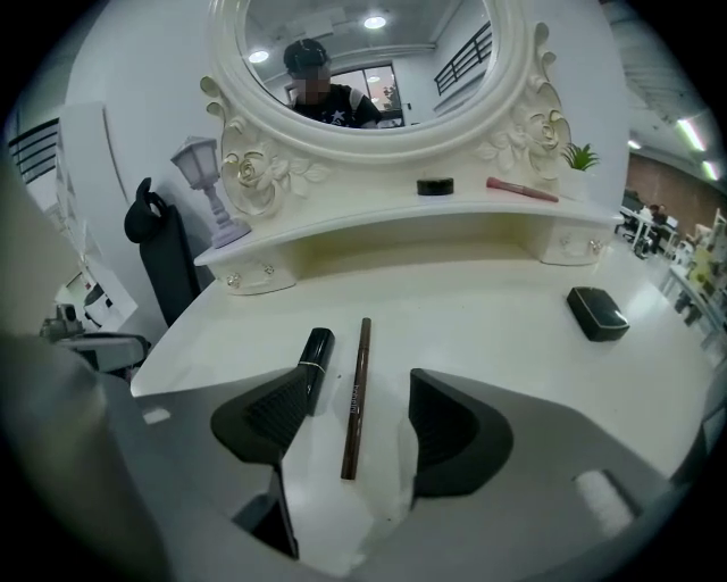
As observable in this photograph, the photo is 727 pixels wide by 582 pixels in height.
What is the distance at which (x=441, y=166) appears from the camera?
22.1 centimetres

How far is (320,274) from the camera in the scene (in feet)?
0.892

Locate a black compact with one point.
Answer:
(595, 314)

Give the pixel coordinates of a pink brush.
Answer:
[523,190]

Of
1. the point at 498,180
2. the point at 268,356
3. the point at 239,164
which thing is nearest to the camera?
the point at 268,356

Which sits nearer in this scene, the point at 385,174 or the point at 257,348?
the point at 257,348

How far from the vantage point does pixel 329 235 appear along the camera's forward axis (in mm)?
312

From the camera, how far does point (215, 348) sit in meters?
0.186

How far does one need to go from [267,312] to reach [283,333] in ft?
0.196

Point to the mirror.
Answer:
(432, 69)

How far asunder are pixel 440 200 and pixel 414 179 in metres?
0.100

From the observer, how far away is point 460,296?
0.177 m

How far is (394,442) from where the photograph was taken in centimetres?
9.0

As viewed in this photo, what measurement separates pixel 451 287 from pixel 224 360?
290 millimetres

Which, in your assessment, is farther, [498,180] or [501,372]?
[498,180]

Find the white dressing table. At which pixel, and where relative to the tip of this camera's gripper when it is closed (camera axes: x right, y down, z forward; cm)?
[489,341], offset (12.0, -0.5, 2.2)

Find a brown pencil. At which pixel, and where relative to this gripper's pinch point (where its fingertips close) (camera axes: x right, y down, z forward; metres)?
(353, 398), offset (0.002, 0.029, 0.007)

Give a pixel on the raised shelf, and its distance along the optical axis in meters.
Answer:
(377,208), 0.185 meters

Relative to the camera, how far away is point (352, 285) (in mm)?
231

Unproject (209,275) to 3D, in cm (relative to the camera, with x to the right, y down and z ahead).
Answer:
(-56.7, -4.3, 51.9)

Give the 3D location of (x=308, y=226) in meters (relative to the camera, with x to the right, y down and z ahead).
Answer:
(-0.061, -0.070, 0.188)

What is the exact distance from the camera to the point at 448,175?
8.95 inches

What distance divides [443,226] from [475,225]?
5.7 cm
